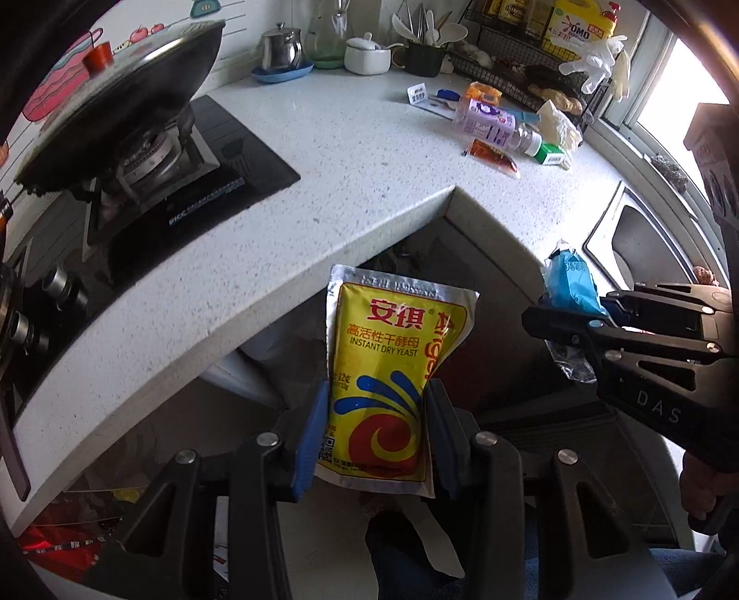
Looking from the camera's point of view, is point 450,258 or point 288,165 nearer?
point 288,165

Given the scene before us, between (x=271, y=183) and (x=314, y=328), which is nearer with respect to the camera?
(x=271, y=183)

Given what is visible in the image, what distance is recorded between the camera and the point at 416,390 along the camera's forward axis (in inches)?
4.49

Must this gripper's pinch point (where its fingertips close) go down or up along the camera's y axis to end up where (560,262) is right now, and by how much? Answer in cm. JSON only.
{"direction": "up", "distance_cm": 5.8}

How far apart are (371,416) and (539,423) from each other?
48.5 cm

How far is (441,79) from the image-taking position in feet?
1.59

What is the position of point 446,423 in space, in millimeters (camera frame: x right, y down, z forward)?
(25, 38, 87)

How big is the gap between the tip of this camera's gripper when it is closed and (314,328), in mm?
485

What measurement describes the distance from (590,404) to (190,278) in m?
0.51

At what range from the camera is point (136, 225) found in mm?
225

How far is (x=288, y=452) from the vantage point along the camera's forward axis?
0.242 feet

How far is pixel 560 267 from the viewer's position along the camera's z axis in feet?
0.38

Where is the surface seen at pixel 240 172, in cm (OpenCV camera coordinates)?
(-14.9, -15.6, 26.7)

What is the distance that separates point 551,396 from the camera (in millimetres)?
375

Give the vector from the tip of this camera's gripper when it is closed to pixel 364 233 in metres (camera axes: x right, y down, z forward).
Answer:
(-0.007, -0.104, 0.118)

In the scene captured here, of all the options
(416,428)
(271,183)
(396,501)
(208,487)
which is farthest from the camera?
(396,501)

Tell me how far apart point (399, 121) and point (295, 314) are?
0.40 metres

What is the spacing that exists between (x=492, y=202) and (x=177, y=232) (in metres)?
0.34

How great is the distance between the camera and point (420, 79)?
463 millimetres

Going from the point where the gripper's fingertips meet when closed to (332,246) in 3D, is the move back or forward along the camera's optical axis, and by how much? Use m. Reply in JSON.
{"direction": "forward", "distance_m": 0.107}

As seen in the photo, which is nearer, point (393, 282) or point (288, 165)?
point (393, 282)

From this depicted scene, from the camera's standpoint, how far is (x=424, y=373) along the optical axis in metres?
0.12

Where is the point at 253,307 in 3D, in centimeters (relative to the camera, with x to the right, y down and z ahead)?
(-9.7, -0.2, 21.6)

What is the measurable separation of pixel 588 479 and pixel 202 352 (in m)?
0.26

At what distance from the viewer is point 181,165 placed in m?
0.27

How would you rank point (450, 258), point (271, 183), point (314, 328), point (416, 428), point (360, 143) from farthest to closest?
point (314, 328) → point (450, 258) → point (360, 143) → point (271, 183) → point (416, 428)

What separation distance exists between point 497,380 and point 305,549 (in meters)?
0.86
